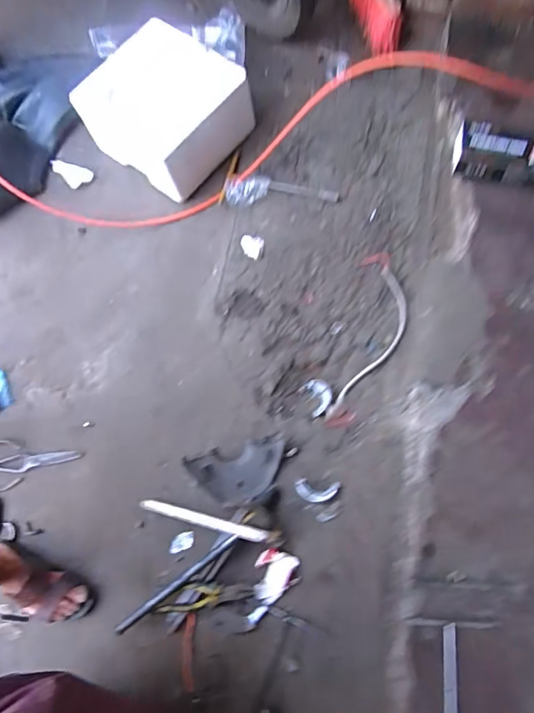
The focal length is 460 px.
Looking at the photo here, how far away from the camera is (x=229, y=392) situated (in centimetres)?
104.6

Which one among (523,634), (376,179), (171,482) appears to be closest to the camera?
(523,634)

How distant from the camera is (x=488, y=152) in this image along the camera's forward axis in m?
1.052

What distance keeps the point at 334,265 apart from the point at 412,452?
49.7 cm

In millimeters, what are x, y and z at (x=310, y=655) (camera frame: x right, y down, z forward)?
(82, 564, 792)

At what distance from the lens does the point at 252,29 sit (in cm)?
138.7

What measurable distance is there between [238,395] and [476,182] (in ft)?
2.423

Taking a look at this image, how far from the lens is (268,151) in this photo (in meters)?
1.190

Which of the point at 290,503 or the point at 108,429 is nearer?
the point at 290,503

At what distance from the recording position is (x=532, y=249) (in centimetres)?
102.3

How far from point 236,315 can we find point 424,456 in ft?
1.765

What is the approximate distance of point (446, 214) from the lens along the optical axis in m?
1.087

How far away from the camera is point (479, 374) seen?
0.917m

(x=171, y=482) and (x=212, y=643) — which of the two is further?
(x=171, y=482)

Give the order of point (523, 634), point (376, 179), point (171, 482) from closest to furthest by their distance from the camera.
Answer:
point (523, 634), point (171, 482), point (376, 179)

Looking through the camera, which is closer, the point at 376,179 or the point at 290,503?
the point at 290,503

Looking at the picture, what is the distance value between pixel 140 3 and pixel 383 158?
2.624ft

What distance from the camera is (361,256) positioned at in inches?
44.51

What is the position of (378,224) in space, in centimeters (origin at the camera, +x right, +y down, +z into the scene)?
(28.1, -31.7, 113.9)

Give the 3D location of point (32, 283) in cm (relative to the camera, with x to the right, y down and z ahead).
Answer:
(-55.4, -16.5, 120.0)

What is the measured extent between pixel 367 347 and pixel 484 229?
0.392 m

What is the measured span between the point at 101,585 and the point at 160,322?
0.588 m

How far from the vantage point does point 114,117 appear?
128.2 cm
